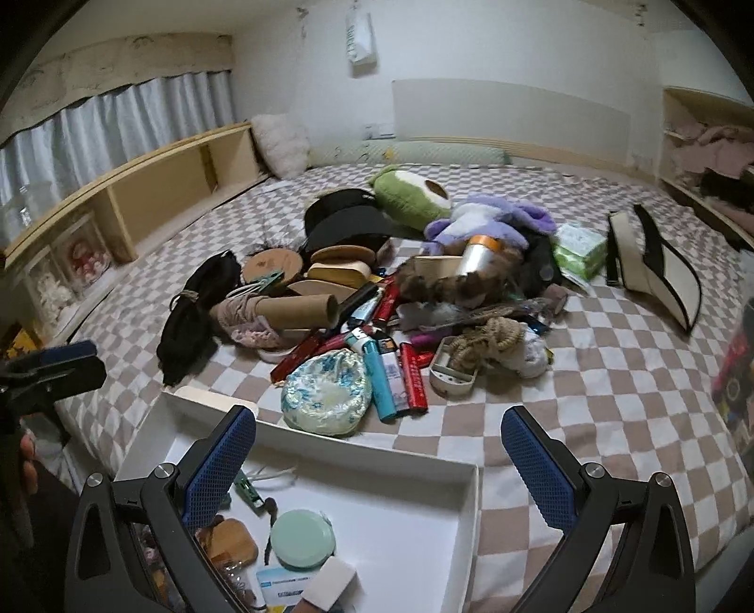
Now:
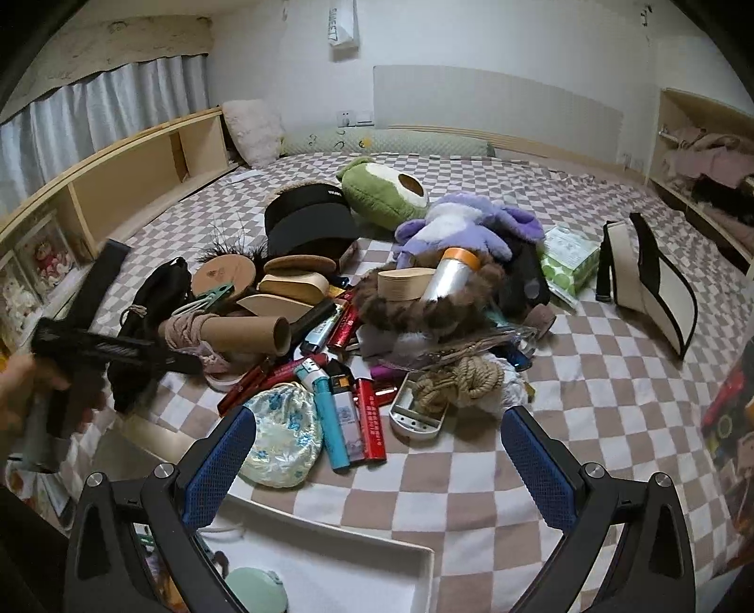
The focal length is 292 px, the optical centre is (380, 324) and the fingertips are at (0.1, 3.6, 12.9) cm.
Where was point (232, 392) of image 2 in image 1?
[285, 361]
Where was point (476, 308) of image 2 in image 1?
[500, 281]
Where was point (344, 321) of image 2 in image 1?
[386, 300]
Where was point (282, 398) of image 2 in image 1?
[335, 360]
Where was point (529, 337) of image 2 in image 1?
[546, 309]
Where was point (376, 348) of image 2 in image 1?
[414, 323]
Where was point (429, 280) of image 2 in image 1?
[459, 261]
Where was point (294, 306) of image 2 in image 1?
[340, 289]
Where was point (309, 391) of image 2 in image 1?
[359, 354]
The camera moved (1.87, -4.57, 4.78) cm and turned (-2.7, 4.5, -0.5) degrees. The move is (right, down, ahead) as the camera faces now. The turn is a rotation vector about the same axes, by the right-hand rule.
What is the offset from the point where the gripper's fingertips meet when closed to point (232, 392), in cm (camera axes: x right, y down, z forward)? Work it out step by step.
Match in image 1: (285, 361)
Lens distortion: too large to triangulate
Estimated depth ≈ 27.1 cm
Right of the camera ≈ -15.5 cm
Down from the camera ≈ 7.1 cm
Offset = (right, down, depth) - fingertips = (-15.5, 7.1, 27.1) - (0.1, 3.6, 12.9) = (-15.6, 3.5, 14.2) cm
Between the fingers? no
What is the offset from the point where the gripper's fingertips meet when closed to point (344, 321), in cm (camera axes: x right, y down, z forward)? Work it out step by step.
Match in image 1: (386, 300)
Lens distortion: small
Without the rotation = (386, 300) rotated by (2.7, -4.5, 0.5) degrees = (363, 286)
Parallax in y = 286 - 321 = -35 px
Pixels from centre = 286 - 324 = -38 px
Depth = (focal length · move down - pixels from centre · move ahead) / parallax = (292 · (-4.57) - (-38) · 4.78) / (-35) = (-1334.44 - (-181.64)) / (-35) = -1152.8 / (-35) = 32.9 cm
Right of the camera = (x - centre x) · depth / focal length = (344 - 380) · 32.9 / 292 = -4.1 cm
Down from the camera = (y - centre y) · depth / focal length = (321 - 324) · 32.9 / 292 = -0.3 cm
Offset = (right, down, depth) - fingertips = (-4.1, -0.3, 32.9) - (0.1, 3.6, 12.9) = (-4.2, -3.9, 20.0) cm
Between the fingers? no
